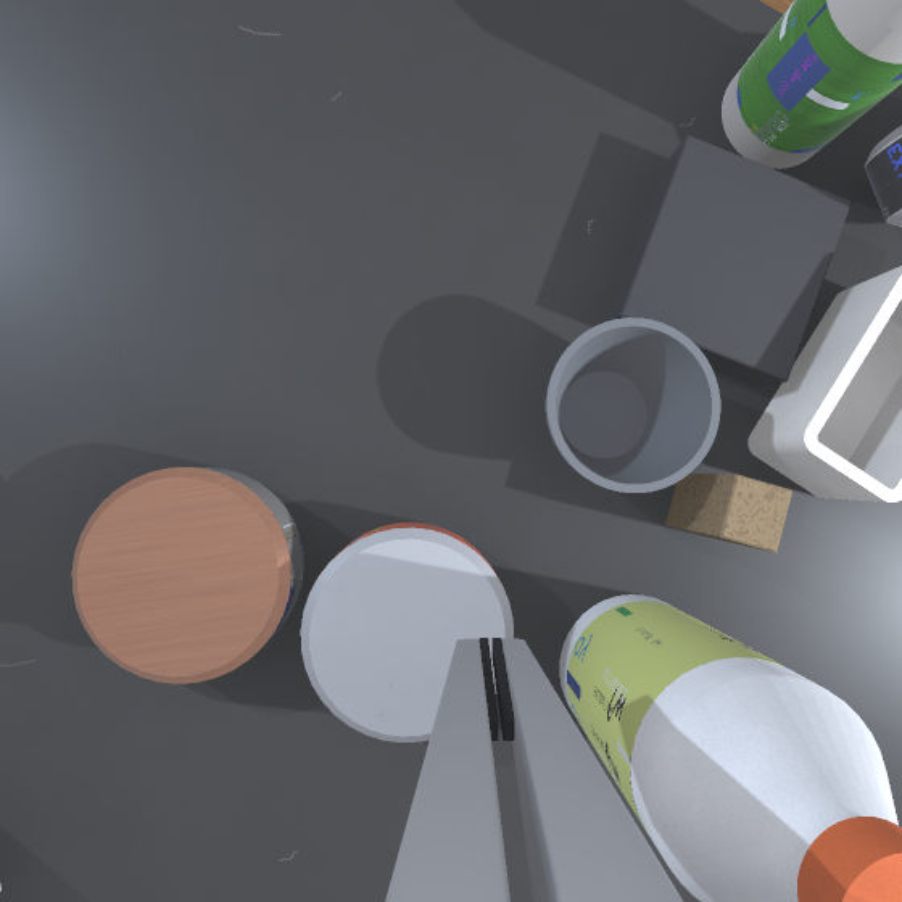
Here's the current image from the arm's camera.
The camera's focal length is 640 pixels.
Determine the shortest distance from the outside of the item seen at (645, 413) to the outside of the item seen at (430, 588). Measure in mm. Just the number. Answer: 51
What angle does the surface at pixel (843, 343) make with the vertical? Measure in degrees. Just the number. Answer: 0
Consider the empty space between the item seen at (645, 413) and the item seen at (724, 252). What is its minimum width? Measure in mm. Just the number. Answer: 9
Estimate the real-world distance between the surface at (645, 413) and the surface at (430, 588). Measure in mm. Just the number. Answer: 124
